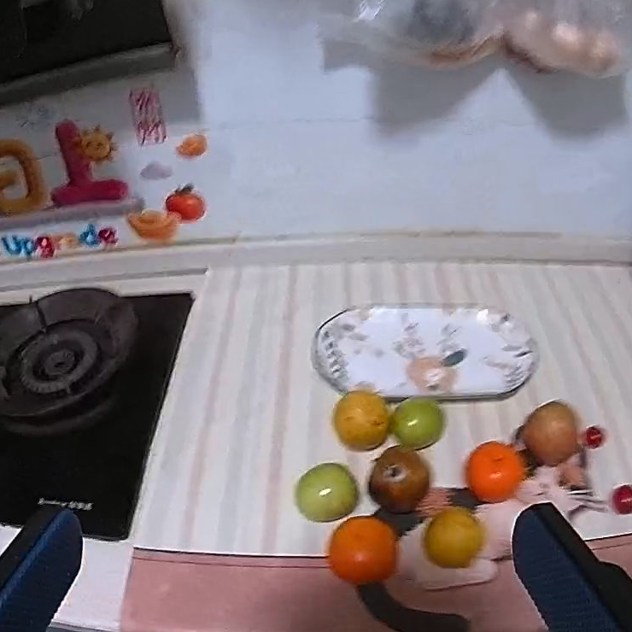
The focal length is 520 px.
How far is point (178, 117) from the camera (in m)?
0.66
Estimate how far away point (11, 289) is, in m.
0.85
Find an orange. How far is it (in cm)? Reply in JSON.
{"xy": [360, 553], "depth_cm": 43.3}
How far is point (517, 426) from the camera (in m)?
0.56
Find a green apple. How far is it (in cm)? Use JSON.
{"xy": [327, 491], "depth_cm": 48.1}
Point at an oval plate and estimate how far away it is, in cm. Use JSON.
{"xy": [451, 353], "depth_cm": 64.8}
